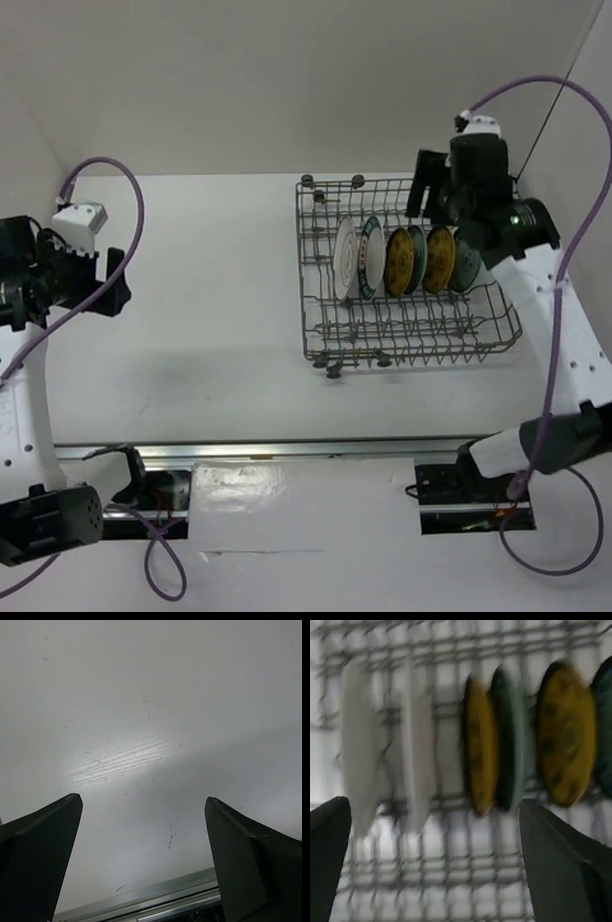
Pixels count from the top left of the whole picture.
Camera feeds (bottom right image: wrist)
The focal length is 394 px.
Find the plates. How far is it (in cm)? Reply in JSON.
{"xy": [568, 734], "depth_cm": 37.9}
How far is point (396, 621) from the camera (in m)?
0.514
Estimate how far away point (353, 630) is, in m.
0.521
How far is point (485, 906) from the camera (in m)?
0.449
